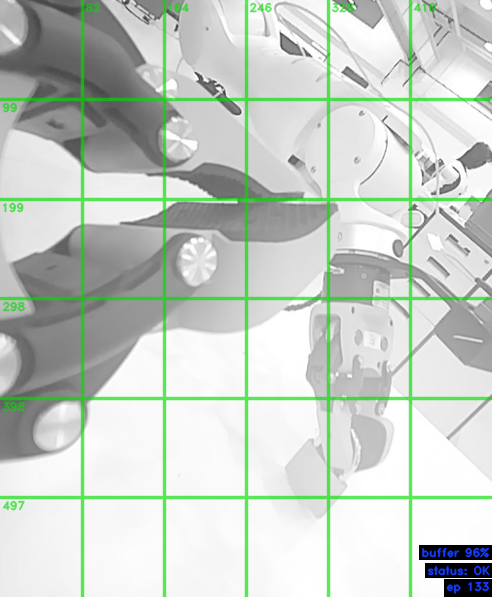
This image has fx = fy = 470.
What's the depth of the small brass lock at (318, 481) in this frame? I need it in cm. 38.5 centimetres
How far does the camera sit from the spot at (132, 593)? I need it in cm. 26.9 centimetres
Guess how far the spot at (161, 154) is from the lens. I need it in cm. 8.4 centimetres
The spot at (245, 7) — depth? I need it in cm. 47.4 centimetres
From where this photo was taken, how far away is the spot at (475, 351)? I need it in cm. 32.6 centimetres
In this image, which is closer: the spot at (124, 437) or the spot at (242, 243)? the spot at (242, 243)
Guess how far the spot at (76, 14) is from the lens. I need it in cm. 6.9 centimetres
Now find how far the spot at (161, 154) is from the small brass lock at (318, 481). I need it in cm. 34.8 centimetres
